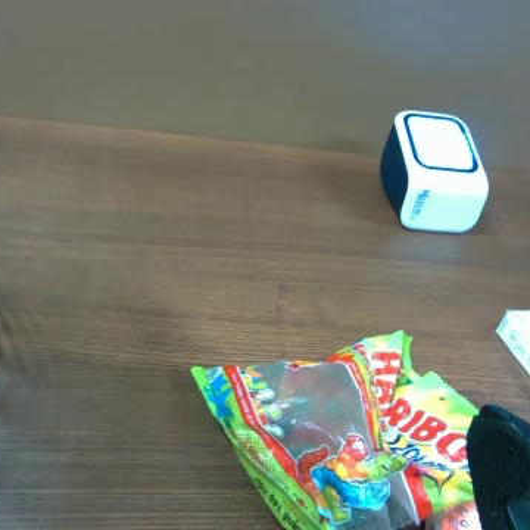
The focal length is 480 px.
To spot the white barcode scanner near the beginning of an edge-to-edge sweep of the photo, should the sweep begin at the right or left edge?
Right
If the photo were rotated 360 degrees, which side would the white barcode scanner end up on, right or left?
Right
